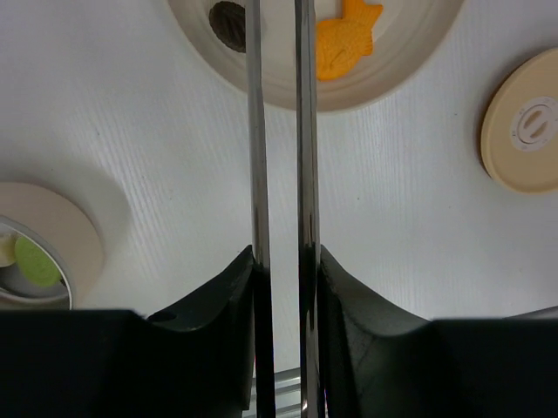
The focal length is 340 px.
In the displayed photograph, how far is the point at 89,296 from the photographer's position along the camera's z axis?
29.9cm

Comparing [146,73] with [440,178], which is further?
[440,178]

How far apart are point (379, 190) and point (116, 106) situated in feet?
0.70

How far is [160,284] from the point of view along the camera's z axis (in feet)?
0.99

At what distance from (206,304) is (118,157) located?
21.0 centimetres

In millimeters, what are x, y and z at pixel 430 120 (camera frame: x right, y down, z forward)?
(116, -71, 269)

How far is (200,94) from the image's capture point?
24.4 centimetres

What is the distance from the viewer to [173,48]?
9.08 inches

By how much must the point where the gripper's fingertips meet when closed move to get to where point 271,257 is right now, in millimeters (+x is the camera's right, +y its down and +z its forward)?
(-11, 23, 153)

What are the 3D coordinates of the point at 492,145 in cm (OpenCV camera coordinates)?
(16.8, -5.1, 27.1)

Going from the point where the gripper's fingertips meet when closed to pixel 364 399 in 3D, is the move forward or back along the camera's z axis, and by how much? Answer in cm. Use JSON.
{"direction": "back", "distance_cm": 9.2}

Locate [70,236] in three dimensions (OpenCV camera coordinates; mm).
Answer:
(-148, 19, 234)

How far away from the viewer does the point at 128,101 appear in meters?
0.24

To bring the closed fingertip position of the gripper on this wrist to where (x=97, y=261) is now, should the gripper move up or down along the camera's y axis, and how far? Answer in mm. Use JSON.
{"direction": "down", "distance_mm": 22}

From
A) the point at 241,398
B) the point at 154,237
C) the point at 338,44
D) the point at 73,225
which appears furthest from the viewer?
the point at 154,237

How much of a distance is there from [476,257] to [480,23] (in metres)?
0.20

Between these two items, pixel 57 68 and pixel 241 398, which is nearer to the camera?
pixel 241 398

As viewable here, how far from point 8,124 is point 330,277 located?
26.2 centimetres

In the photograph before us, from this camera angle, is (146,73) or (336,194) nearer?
(146,73)

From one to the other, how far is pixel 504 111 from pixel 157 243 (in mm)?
297

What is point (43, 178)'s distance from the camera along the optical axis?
0.838 feet

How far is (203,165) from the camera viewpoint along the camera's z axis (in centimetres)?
26.5

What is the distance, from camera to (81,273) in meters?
0.23

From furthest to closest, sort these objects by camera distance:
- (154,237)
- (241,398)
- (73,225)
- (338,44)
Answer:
(154,237) > (73,225) > (338,44) > (241,398)

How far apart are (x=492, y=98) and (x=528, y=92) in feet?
0.08

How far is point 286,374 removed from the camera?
35.8cm

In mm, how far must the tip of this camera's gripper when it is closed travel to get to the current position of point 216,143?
140
